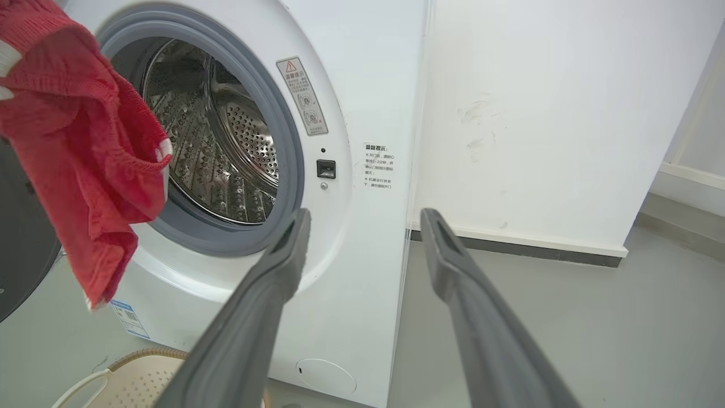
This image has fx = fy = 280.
(1) which one is more distant point [336, 347] or the dark skirting near [512, 248]
Solution: The dark skirting near [512, 248].
(2) which one is more distant point [539, 64] or the basket near [136, 368]
Solution: Point [539, 64].
(3) which one is more distant point [286, 326] or point [605, 270]
Solution: Point [605, 270].
(4) which one is more distant point [55, 354] or point [371, 314]
Solution: Point [55, 354].
